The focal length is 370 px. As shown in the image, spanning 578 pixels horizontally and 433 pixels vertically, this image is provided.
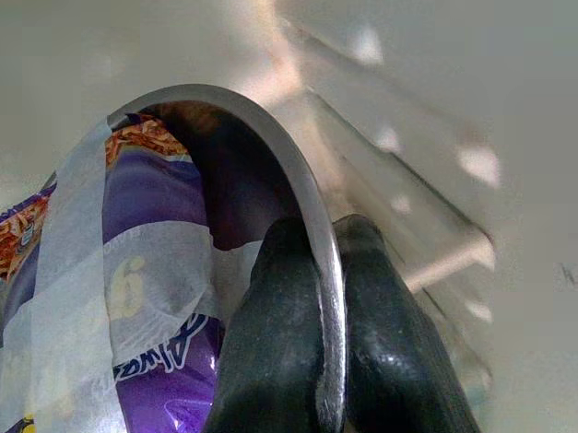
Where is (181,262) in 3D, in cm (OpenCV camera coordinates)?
(-3.0, 1.2, 10.2)

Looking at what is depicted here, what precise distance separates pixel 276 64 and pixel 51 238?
10.02 inches

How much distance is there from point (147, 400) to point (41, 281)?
5.3 centimetres

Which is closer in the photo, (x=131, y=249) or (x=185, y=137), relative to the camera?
(x=131, y=249)

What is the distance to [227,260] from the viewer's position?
12.6 cm

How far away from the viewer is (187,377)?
8.6 centimetres

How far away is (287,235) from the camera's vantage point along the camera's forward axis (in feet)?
0.238

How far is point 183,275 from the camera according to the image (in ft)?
0.328

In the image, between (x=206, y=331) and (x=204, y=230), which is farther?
(x=204, y=230)

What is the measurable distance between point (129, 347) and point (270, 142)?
0.061 meters

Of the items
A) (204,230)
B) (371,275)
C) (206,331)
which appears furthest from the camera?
(204,230)

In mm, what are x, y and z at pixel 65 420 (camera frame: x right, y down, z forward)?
(-55, 50, 92)

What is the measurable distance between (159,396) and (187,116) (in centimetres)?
8.8

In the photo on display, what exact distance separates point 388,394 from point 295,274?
0.075 ft

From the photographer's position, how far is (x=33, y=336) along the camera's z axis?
4.17 inches

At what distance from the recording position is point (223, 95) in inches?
4.46

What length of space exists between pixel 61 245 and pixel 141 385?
2.10 inches

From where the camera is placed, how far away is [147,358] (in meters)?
0.089

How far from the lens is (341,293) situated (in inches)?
2.50

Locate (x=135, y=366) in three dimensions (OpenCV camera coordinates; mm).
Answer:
(-36, 36, 89)

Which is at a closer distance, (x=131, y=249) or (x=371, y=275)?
(x=371, y=275)

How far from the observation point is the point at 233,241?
0.426 feet

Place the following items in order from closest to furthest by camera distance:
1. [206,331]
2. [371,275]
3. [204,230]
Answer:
[371,275]
[206,331]
[204,230]
